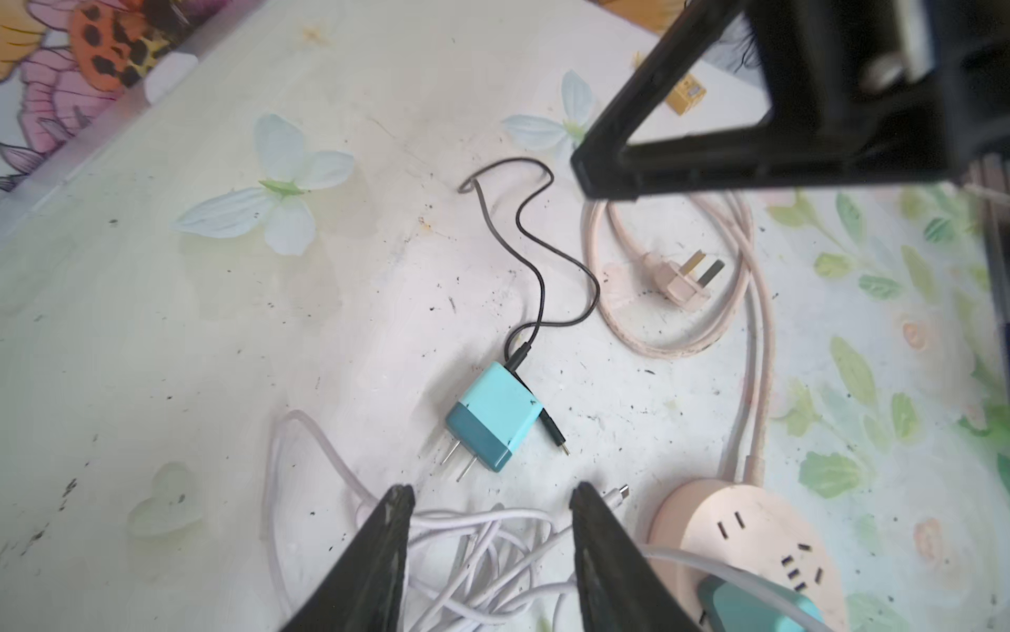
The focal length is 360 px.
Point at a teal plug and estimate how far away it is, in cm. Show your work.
Pixel: (496, 411)
Edge pixels: (456, 403), (514, 451)
Size in the image = sqrt((514 - 456)**2 + (451 - 403)**2) = 75 px
Real size ~ 4.1 cm
Depth = focal length * real size / size in the image = 360 * 4.1 / 75 = 19.7 cm
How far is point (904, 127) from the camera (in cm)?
7.3
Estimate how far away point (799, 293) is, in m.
0.30
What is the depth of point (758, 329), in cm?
28.0
